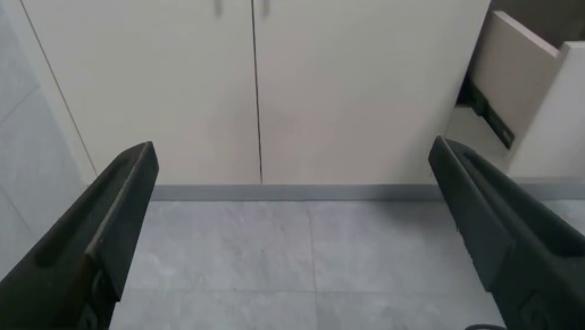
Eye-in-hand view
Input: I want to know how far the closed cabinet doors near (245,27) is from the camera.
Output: 65.7 centimetres
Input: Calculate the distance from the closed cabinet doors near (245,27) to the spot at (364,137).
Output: 35.3 centimetres
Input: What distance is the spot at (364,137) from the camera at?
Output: 83.6 centimetres
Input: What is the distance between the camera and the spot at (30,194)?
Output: 66.4 centimetres
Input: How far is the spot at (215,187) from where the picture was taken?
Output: 97.8 centimetres
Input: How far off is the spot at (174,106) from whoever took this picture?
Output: 75.3 centimetres
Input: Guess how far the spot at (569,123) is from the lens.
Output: 57.1 centimetres
